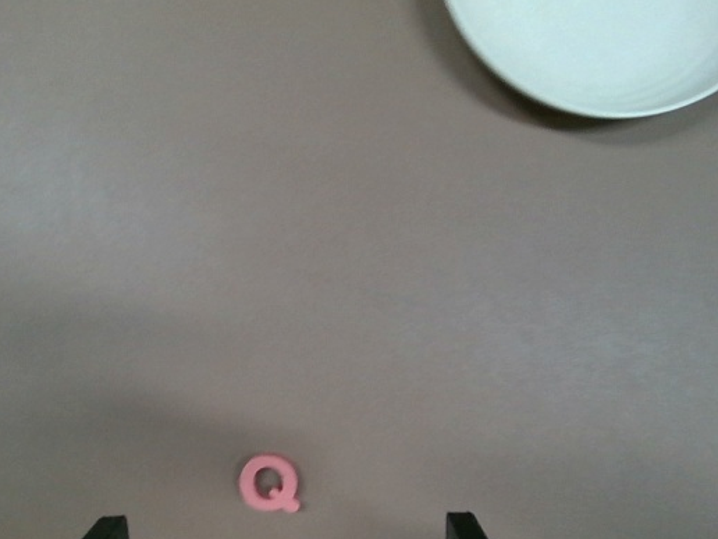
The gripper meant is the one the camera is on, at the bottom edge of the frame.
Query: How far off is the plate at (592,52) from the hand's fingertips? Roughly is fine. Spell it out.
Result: twelve inches
